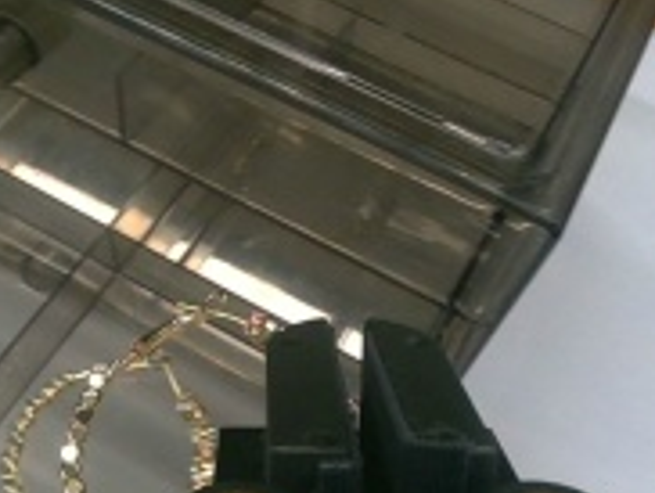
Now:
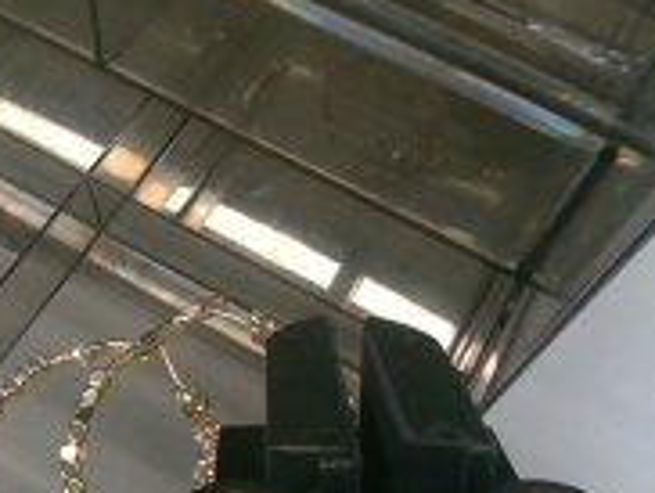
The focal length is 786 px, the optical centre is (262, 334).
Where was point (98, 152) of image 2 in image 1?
[116, 211]
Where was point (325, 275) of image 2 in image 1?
[302, 314]
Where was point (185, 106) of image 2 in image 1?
[187, 173]
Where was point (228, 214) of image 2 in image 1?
[218, 264]
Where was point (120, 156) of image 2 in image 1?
[133, 214]
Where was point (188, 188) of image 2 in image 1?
[186, 242]
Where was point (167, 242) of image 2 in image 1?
[171, 283]
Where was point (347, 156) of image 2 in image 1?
[314, 214]
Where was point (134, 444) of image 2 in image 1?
[140, 453]
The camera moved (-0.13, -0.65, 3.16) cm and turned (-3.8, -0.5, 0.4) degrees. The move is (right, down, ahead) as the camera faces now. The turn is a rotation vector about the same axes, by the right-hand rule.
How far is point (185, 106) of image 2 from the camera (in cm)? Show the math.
Same point in image 1: (187, 173)
Lens distortion: small
With the camera's turn undone = (187, 173) rotated by (3.8, 0.5, -0.4) degrees = (191, 119)
Parallax in y = 119 - 106 = 13 px
Pixels from centre = 119 - 334 = -215 px
Depth = (focal length * move down - pixels from centre * move ahead) / parallax = (786 * (-0.65) - (-215) * 3.16) / 13 = (-510.9 - (-679.4)) / 13 = 168.5 / 13 = 13.0 cm
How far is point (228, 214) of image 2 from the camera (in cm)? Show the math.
Same point in image 1: (218, 264)
Lens distortion: small
With the camera's turn undone = (218, 264) rotated by (3.8, 0.5, -0.4) degrees = (224, 211)
Parallax in x = 224 - 228 = -4 px, too small to triangulate
Depth ~ 19.6 cm
